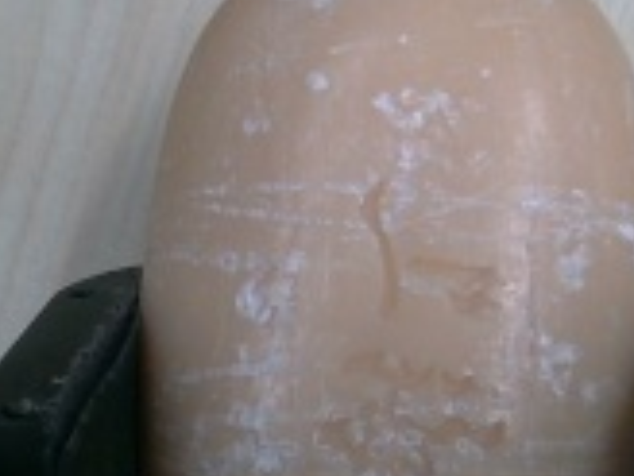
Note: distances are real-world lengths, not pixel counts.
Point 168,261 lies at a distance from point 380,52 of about 3 cm.
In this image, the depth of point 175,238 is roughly 8 cm.
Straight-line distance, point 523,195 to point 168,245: 3 cm.
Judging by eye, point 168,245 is 8 cm from the camera.
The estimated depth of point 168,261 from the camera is 8 cm.
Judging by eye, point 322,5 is 8 cm from the camera.
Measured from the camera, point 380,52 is 8 cm away.
